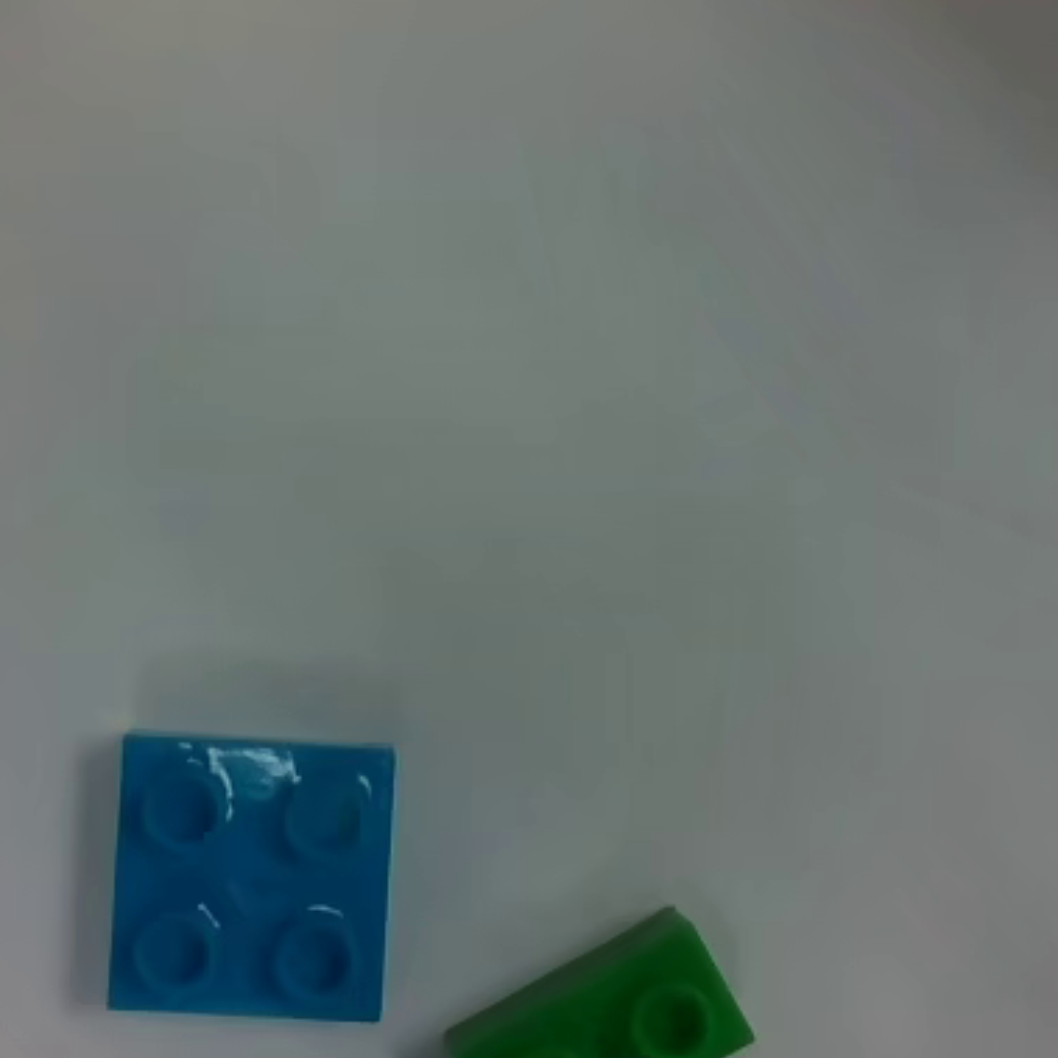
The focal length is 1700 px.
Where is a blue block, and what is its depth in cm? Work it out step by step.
Position in the image: (255, 858)
Edge pixels: (244, 1013), (260, 740)
Size in pixels = sqrt((260 - 244)**2 + (1013 - 740)**2) = 273 px
Real size ~ 3.1 cm
Distance from the camera = focal length * real size / size in pixels = 1700 * 3.1 / 273 = 19.3 cm
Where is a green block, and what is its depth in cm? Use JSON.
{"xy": [637, 1014], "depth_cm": 19.0}
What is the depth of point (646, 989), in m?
0.192
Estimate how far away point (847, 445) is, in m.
0.201
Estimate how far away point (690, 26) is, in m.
0.201
